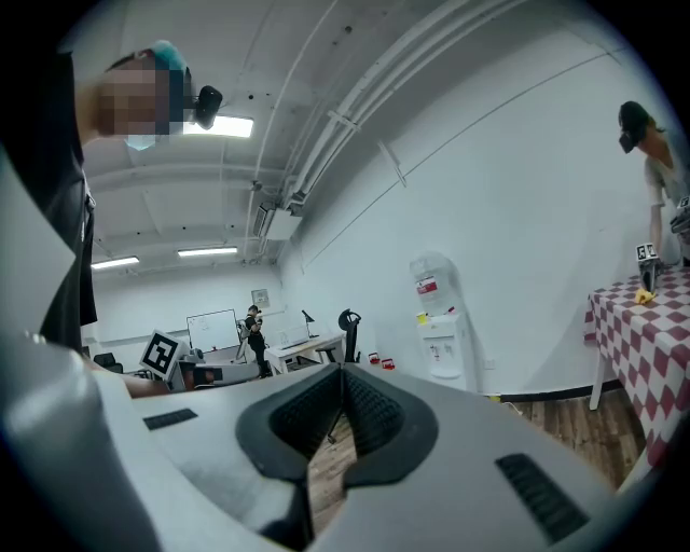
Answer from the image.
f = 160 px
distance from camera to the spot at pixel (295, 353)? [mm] Around 1867 mm.
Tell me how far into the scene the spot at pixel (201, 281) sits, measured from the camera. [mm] I'd estimate 3360 mm.
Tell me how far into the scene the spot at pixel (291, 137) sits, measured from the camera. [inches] Looks like 72.5 in.
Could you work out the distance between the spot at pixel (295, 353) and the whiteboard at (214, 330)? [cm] About 274.8 cm, straight-line.
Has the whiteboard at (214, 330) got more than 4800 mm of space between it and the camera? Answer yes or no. no
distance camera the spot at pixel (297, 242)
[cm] Depth: 345.3 cm.
